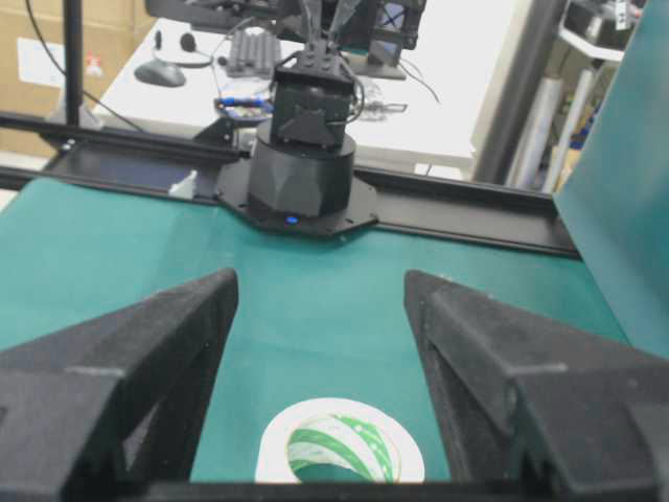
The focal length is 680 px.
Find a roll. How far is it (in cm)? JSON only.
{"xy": [340, 443], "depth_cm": 50.1}
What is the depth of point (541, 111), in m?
2.761
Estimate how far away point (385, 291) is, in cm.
74.2
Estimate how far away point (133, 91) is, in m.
1.237
